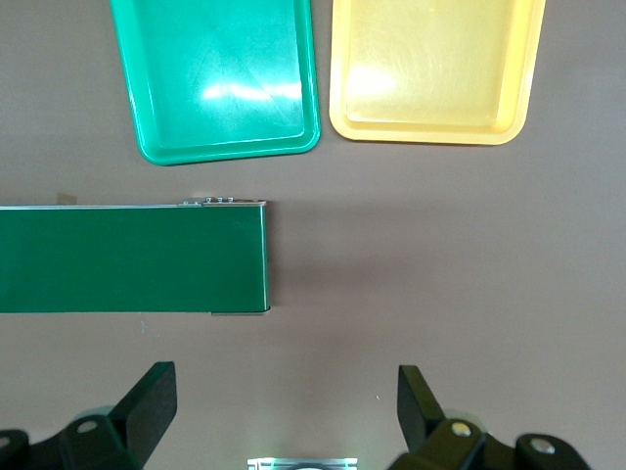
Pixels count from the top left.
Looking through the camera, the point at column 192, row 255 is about 51.1 cm away.
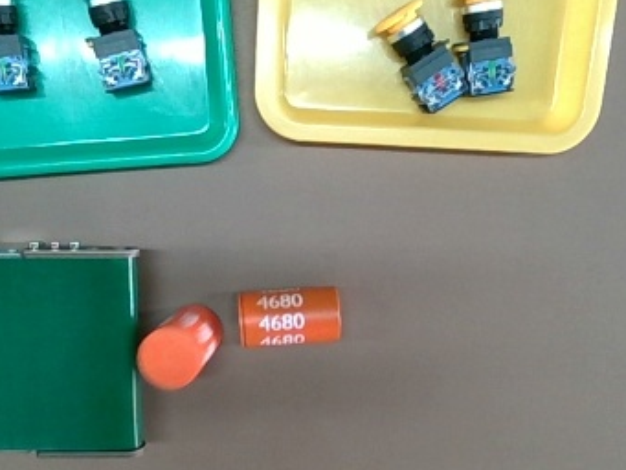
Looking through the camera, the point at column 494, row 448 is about 63.0 cm away.
